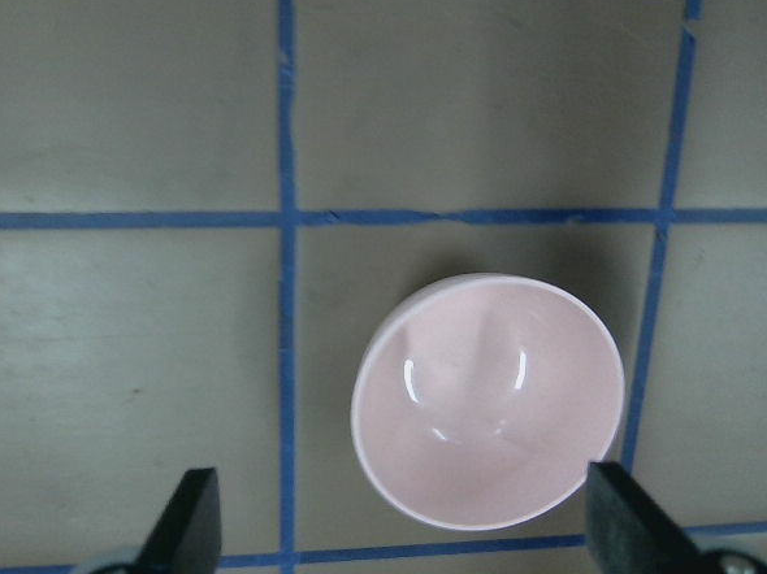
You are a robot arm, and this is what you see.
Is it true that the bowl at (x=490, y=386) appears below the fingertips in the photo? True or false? False.
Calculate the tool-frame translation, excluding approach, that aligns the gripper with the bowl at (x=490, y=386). 0.076 m right, 0.044 m down.
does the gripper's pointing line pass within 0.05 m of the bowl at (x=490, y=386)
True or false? False.
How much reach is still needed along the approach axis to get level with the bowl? 0.228 m.
